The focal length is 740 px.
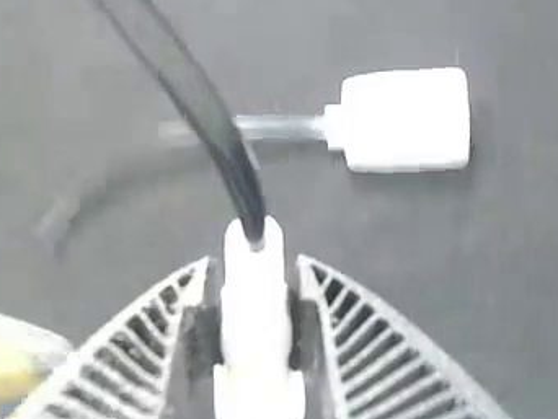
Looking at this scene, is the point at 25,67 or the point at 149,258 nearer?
the point at 149,258

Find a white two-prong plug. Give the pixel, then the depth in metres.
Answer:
(255, 349), 0.123 metres

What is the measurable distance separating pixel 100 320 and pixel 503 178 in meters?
0.17

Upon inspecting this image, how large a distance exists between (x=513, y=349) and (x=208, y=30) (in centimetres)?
21.1

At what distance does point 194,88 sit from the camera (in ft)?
0.36

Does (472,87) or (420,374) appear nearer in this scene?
(420,374)

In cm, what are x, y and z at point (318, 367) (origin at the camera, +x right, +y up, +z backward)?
(0.6, -2.4, -11.3)

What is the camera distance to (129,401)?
9.7 cm

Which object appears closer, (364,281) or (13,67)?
(364,281)

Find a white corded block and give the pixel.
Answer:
(402, 121)

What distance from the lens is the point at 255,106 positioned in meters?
0.33

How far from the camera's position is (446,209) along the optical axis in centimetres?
28.6

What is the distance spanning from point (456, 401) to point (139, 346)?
0.04 m

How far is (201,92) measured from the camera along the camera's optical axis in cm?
10.9

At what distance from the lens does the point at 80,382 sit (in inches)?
3.85

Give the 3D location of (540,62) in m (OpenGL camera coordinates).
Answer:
(0.113, 0.063, -0.315)

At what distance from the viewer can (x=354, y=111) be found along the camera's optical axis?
0.972 ft

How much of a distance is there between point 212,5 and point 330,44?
7.0 cm

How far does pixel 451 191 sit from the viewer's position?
11.39 inches
